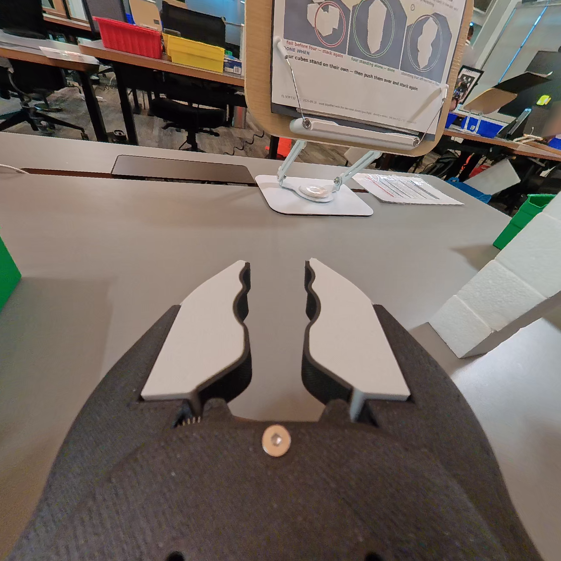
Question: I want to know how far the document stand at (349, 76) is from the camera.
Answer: 12.4 in

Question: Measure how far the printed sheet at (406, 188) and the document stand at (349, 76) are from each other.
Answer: 17.3 in

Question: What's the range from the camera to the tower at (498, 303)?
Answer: 8.5 in

